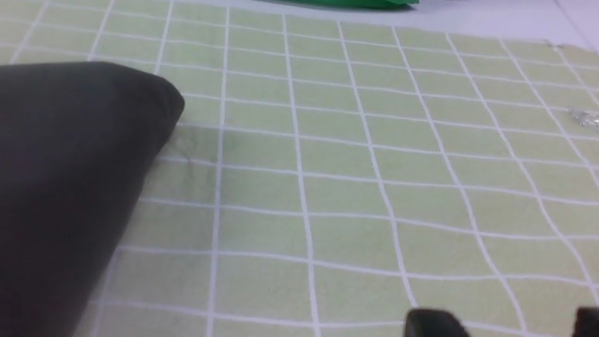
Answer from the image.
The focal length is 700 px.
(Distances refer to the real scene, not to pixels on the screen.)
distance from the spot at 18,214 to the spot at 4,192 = 1.3 cm
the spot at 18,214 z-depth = 28.4 cm
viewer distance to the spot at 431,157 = 46.4 cm
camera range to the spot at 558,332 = 34.8 cm
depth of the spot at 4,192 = 28.9 cm
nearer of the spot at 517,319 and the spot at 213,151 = The spot at 517,319
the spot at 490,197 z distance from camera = 43.6 cm
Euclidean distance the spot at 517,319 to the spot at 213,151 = 19.7 cm
